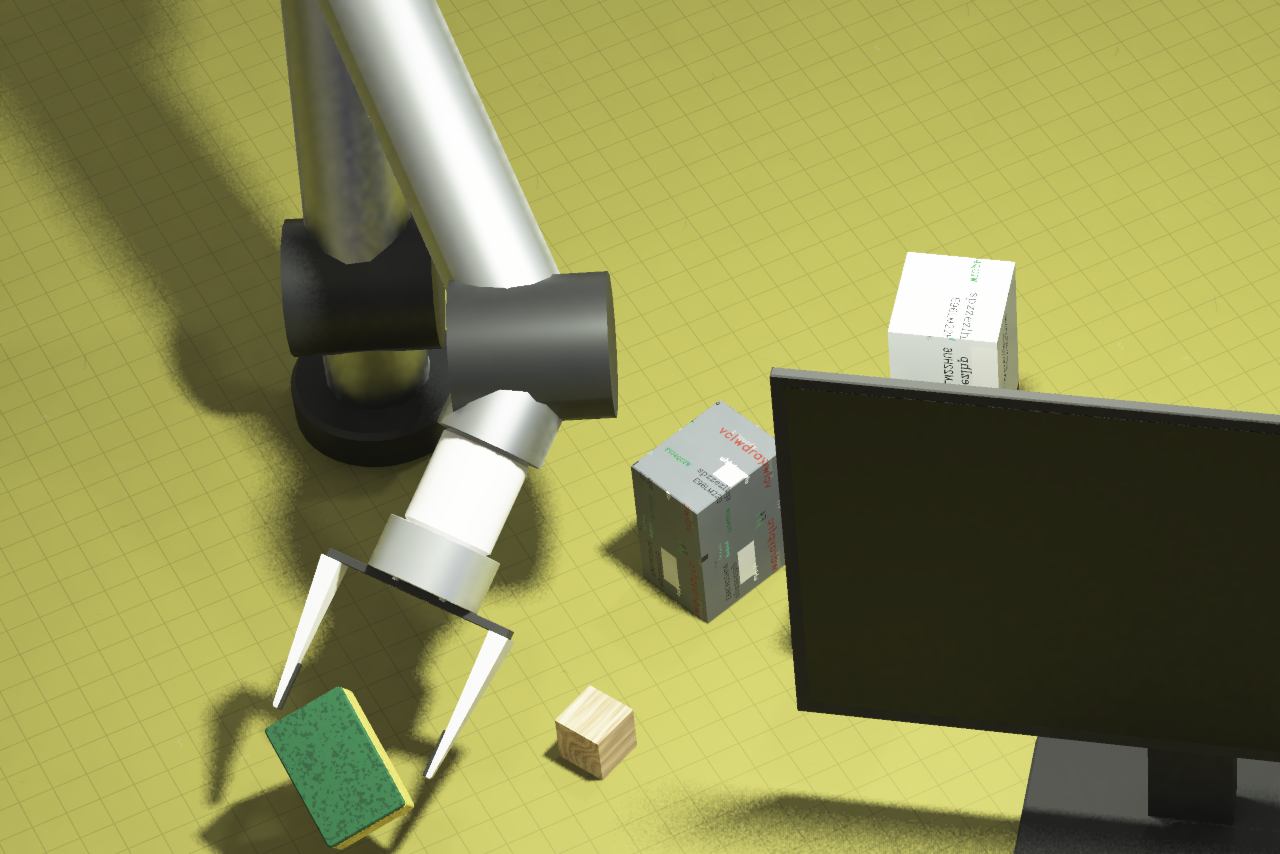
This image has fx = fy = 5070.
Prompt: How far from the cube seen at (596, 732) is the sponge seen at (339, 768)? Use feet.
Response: approx. 0.6 feet

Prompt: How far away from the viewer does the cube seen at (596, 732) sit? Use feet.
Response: approx. 11.0 feet

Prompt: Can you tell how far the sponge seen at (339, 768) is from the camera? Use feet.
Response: approx. 10.8 feet

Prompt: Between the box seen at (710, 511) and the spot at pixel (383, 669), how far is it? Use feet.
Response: approx. 0.8 feet

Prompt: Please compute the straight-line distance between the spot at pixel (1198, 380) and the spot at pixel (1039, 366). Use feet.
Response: approx. 0.4 feet

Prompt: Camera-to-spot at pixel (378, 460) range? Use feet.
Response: approx. 11.8 feet

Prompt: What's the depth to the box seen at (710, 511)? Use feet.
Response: approx. 11.2 feet

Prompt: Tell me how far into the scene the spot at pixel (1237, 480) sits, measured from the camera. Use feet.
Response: approx. 10.0 feet

